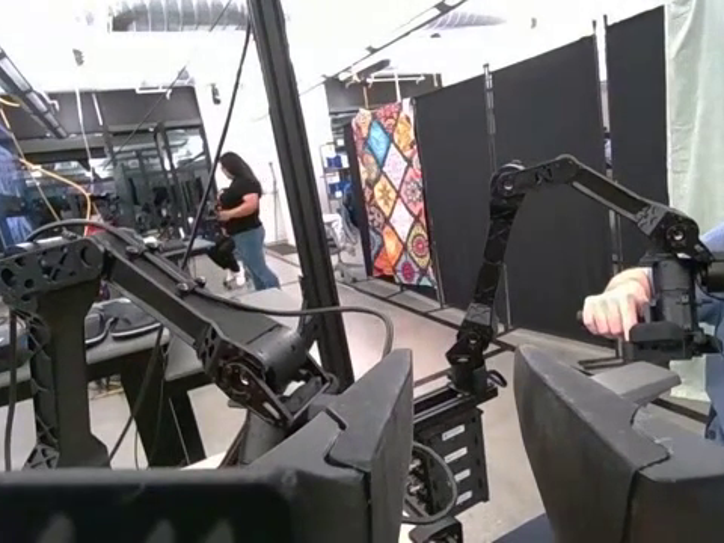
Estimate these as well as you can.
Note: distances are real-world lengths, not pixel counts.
point x=389, y=133 / point x=506, y=121 distance ... 4.1 ft.
point x=306, y=210 depth value ... 2.2 ft.
spatial distance point x=306, y=210 to point x=567, y=133 ... 7.6 ft.
nearest to cam (point x=153, y=444|point x=567, y=133) ... Point x=153, y=444.
camera depth of point x=389, y=133 ... 13.0 ft.
point x=551, y=329 camera depth ... 9.9 ft.
distance from camera to point x=233, y=401 ... 1.4 ft.
range to point x=506, y=121 ... 9.5 ft.
